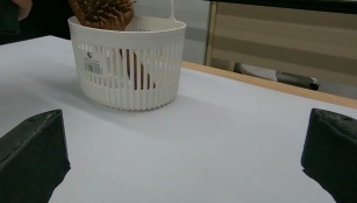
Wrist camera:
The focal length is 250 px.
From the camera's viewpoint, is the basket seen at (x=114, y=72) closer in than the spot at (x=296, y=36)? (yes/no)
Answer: Yes.
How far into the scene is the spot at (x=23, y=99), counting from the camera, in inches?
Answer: Roughly 12.9 inches.
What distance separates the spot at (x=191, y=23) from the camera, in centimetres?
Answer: It's roughly 153.0 centimetres from the lens.
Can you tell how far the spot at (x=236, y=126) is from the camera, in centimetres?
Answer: Looks like 30.2 centimetres.
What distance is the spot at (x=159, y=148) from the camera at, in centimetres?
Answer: Close to 25.3 centimetres.
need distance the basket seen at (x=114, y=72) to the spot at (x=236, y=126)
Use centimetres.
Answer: Just about 15.5 centimetres.
